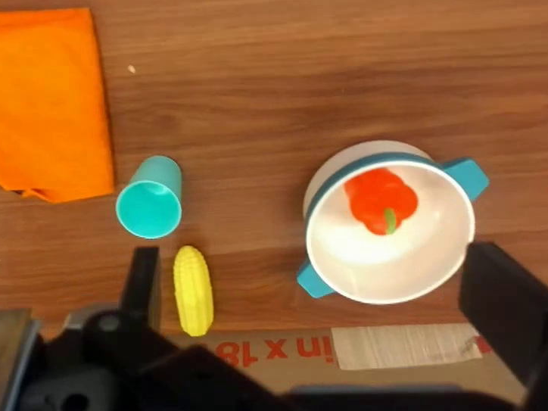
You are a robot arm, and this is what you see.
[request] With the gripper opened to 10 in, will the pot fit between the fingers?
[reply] yes
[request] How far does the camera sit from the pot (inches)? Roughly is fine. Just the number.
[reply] 19
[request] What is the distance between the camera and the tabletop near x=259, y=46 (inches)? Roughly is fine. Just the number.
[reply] 17
